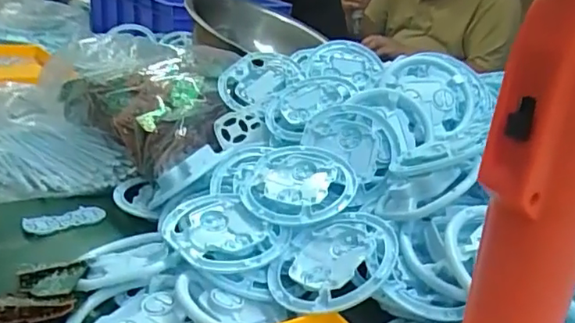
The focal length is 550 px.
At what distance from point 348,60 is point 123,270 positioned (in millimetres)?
402

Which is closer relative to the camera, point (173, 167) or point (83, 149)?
point (173, 167)

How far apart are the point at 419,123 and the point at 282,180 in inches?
6.71

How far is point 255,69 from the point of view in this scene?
71.1 centimetres

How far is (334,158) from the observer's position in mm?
540

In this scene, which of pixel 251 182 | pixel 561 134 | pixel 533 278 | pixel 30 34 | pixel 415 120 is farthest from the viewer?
pixel 30 34

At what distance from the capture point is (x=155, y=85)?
664 mm

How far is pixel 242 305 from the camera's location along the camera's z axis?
0.42 meters

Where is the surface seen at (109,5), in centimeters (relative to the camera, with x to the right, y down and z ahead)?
(-41.4, -36.7, 135.5)

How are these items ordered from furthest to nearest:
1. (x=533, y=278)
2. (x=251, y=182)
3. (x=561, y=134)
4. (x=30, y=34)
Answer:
(x=30, y=34) > (x=251, y=182) > (x=533, y=278) > (x=561, y=134)

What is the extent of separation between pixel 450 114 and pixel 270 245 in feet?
0.88

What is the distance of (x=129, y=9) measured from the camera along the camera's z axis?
1.30m

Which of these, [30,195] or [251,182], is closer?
[251,182]

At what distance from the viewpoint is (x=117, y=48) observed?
0.75m

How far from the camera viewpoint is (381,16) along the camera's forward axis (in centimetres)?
199.0

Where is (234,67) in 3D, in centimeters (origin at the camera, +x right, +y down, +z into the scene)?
(-6.4, -11.7, 70.0)

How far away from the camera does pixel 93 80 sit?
0.69 meters

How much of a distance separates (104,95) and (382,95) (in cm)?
32.4

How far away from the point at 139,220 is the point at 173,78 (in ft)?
0.63

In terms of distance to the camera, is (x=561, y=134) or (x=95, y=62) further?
(x=95, y=62)

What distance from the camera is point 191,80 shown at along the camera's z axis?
67.6 cm

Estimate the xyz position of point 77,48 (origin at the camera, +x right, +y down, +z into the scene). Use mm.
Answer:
(-255, -139, 709)

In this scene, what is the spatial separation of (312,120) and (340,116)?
29mm
